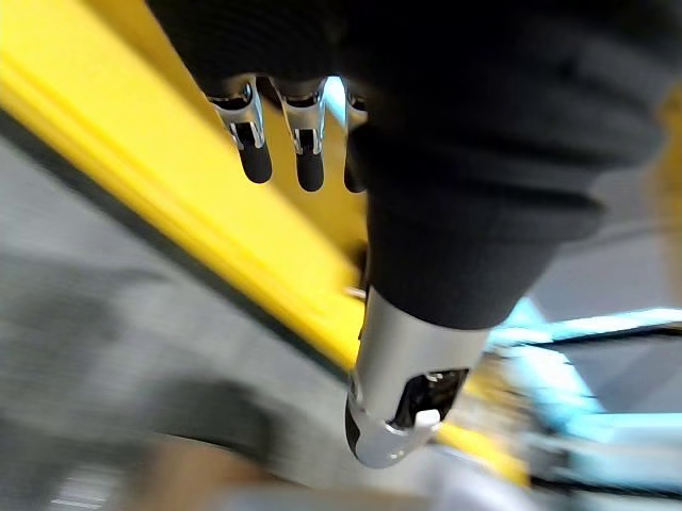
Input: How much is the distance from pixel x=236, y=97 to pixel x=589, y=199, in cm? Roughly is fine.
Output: about 10cm
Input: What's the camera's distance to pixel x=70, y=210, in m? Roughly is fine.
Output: about 0.46m
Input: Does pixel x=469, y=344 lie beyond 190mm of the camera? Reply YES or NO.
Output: NO
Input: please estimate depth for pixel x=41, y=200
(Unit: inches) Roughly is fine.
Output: about 17in
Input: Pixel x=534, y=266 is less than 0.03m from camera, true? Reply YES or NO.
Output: NO
